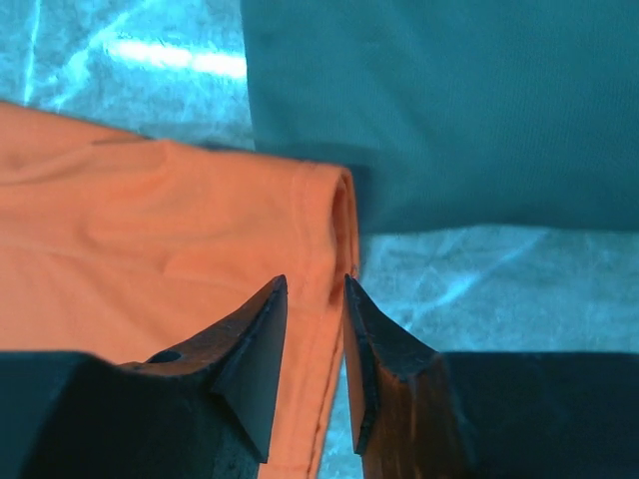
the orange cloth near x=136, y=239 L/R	Left
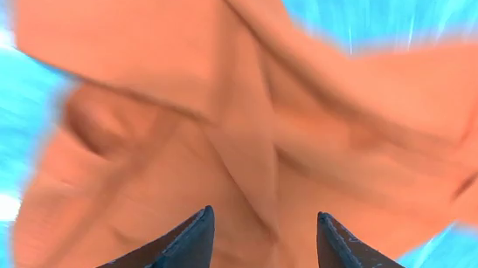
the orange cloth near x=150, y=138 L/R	Left
